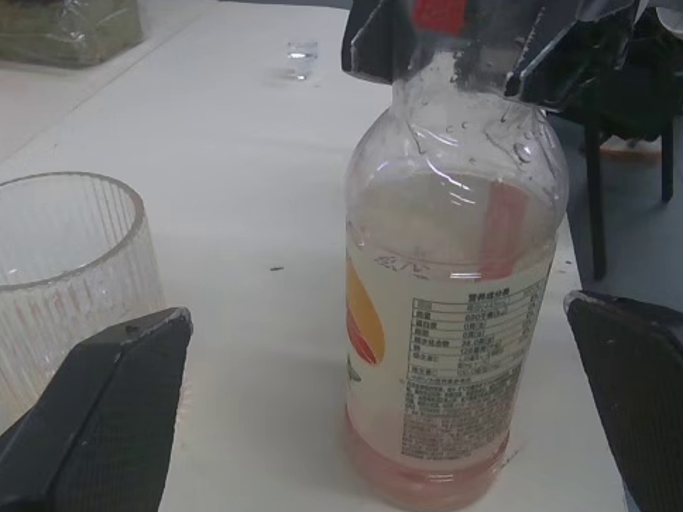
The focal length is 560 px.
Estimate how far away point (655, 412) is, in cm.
7.4
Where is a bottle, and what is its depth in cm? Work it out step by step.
Location: (456, 182)
Endpoints: (348, 225), (557, 228)
Apparent size = √((557 − 348)² + (228 − 225)²) = 209 px
Physical size ≈ 5.6 cm
Distance = focal length × physical size / apparent size = 560 × 5.6 / 209 = 15.0 cm
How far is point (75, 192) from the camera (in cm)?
20.7
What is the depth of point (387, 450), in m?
0.19
